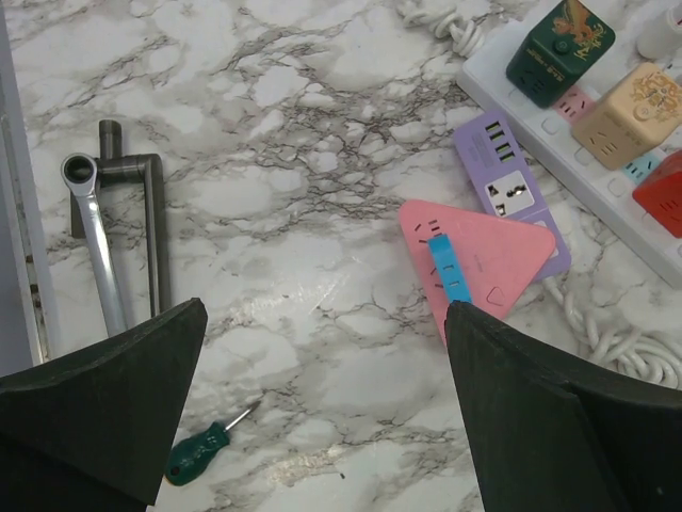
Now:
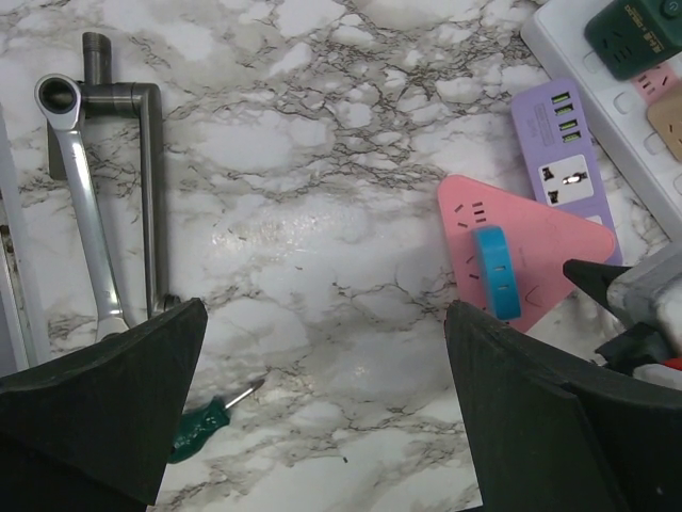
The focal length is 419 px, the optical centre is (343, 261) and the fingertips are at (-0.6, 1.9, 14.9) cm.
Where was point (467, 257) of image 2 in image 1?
[430, 269]
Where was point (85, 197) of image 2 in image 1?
[100, 249]
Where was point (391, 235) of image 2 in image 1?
[365, 259]
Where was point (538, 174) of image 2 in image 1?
[485, 192]
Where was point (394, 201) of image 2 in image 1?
[365, 229]
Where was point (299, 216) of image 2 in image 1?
[283, 250]
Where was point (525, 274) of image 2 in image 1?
[483, 278]
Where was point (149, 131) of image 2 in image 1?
[152, 190]
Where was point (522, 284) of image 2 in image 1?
[482, 286]
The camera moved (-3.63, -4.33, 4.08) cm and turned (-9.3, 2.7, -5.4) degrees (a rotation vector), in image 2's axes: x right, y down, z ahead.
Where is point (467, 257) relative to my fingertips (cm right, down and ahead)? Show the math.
In image 1: (430, 269)
Lens distortion: small
Without the rotation = (430, 269) rotated by (9.3, -2.7, 5.4) degrees = (412, 208)
Disparity in x = 412 - 467 = -55 px
Pixels from centre = 412 - 343 = 69 px
Depth = (focal length × move right - pixels from centre × move ahead) / disparity = (419 × (-3.63) - 69 × 4.08) / (-55) = (-1520.97 - 281.52) / (-55) = -1802.49 / (-55) = 32.8 cm
Right of the camera = (x - centre x) × depth / focal length = (467 - 343) × 32.8 / 419 = 9.7 cm
Down from the camera = (y - centre y) × depth / focal length = (257 - 261) × 32.8 / 419 = -0.3 cm
From the fingertips = (right, down, depth) - fingertips = (9.7, -0.3, 32.8) - (-0.6, 1.9, 14.9) = (10.3, -2.2, 17.9) cm
Would the fingertips close on that exact spot? no
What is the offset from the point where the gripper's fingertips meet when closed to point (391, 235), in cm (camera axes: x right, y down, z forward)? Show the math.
In image 1: (365, 259)
Lens distortion: small
Without the rotation = (365, 259) rotated by (9.3, -2.7, 5.4) degrees = (349, 192)
Disparity in y = 192 - 235 = -43 px
Pixels from centre = 192 - 261 = -69 px
Depth = (focal length × move down - pixels from centre × move ahead) / disparity = (419 × (-4.33) - (-69) × 4.08) / (-43) = (-1814.27 - (-281.52)) / (-43) = -1532.75 / (-43) = 35.6 cm
Right of the camera = (x - centre x) × depth / focal length = (391 - 343) × 35.6 / 419 = 4.1 cm
Down from the camera = (y - centre y) × depth / focal length = (235 - 261) × 35.6 / 419 = -2.2 cm
From the fingertips = (right, down, depth) - fingertips = (4.1, -2.2, 35.6) - (-0.6, 1.9, 14.9) = (4.7, -4.1, 20.7) cm
Would the fingertips close on that exact spot? no
